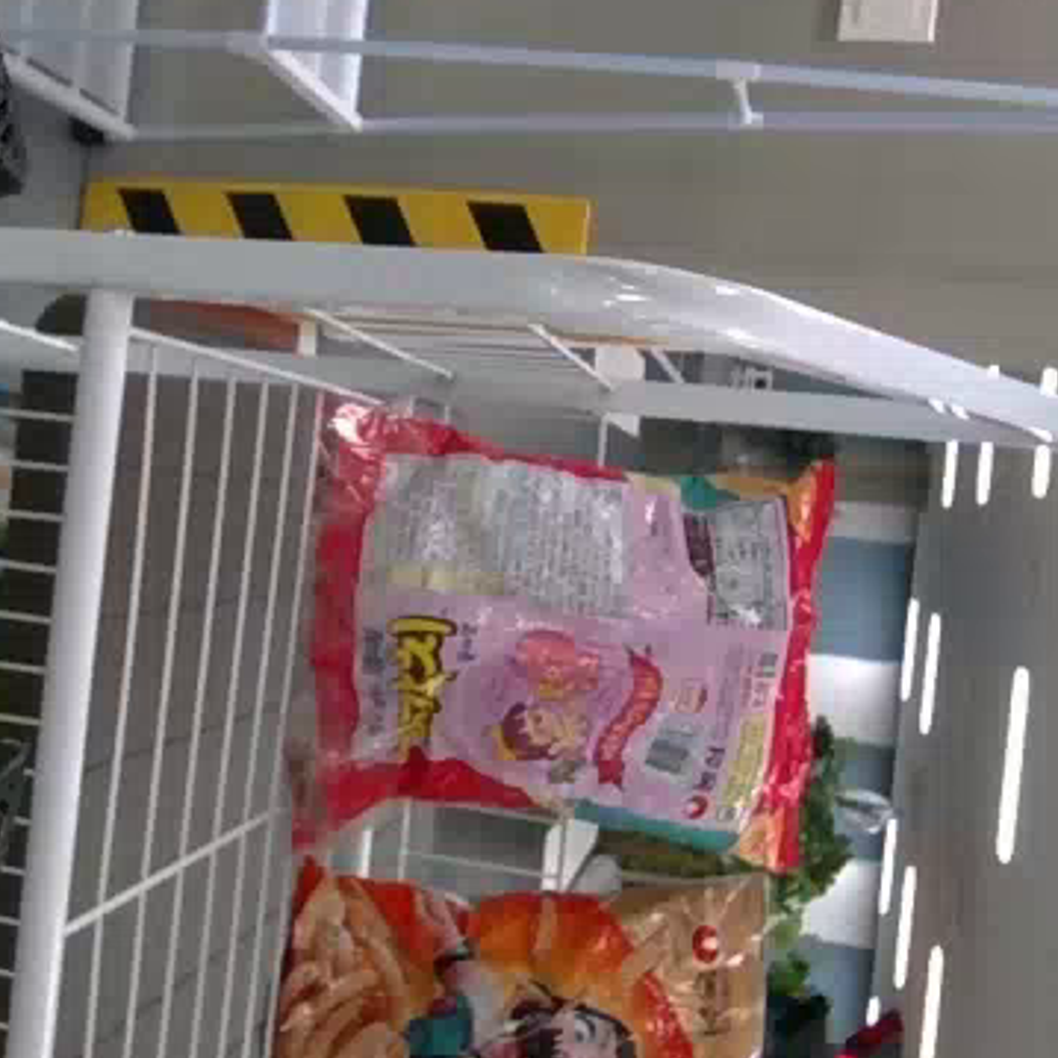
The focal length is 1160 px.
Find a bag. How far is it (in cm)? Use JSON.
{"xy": [561, 638], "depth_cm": 44.5}
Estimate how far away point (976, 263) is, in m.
1.444
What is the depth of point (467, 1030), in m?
0.473
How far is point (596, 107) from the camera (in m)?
1.566
